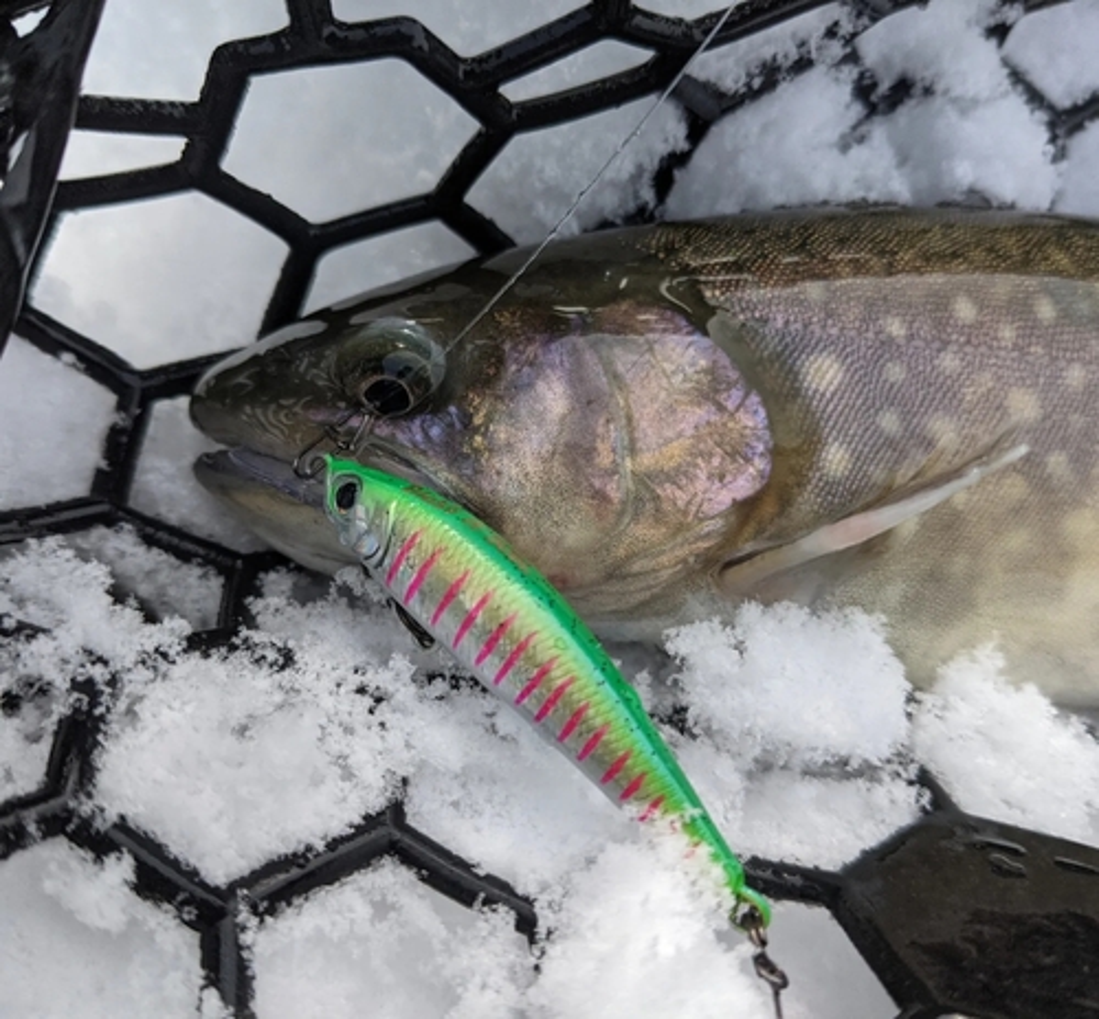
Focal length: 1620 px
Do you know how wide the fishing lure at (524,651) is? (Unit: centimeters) 1.3 cm
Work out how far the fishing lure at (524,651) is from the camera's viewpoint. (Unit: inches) Looks like 7.3 in.
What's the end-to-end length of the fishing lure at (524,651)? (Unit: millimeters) Estimated 73 mm.
